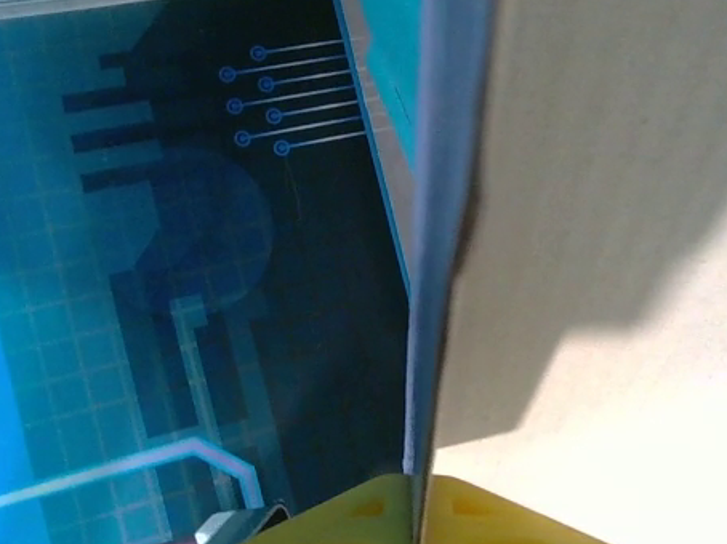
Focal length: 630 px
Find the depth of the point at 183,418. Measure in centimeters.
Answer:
66.5 cm
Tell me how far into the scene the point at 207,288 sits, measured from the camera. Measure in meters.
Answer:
0.681 m
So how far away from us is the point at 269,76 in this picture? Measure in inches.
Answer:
28.0 in
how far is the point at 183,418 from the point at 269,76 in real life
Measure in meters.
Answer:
0.384 m
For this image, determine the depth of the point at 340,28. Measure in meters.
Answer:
0.729 m
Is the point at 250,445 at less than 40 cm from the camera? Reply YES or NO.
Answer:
NO
